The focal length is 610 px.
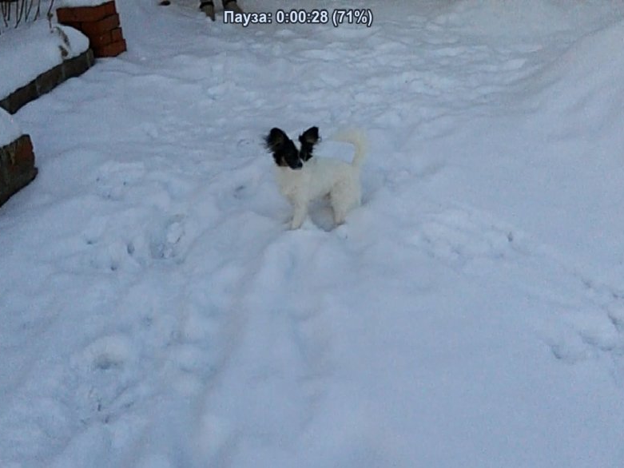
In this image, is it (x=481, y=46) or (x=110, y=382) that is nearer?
(x=110, y=382)

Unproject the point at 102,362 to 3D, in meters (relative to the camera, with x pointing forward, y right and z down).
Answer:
(2.03, -0.70, 0.43)

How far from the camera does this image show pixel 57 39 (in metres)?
3.77

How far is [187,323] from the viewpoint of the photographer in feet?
7.05

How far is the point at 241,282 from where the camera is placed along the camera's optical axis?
232 cm

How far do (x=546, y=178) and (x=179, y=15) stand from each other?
13.1 feet

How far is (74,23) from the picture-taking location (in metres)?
4.12

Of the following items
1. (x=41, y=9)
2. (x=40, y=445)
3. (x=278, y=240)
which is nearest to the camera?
(x=40, y=445)

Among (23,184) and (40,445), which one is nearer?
(40,445)

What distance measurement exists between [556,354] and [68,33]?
3.45 meters

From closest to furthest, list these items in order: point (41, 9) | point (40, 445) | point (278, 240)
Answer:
point (40, 445) < point (278, 240) < point (41, 9)

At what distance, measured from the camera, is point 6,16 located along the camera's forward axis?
429cm

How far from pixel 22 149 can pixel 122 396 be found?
146 cm

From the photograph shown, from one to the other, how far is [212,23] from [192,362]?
4133mm

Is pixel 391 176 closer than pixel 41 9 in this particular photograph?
Yes

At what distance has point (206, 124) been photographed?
3592 millimetres

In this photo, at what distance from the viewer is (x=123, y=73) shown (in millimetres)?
4054

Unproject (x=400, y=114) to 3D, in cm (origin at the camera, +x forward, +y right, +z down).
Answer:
(349, 50, -68)

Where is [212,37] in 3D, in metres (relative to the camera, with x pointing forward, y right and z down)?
(4.96, -0.80, -1.59)

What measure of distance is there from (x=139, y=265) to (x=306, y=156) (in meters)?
0.80

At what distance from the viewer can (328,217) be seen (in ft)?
8.94

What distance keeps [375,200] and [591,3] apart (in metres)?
3.72

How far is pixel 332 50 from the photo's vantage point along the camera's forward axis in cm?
460
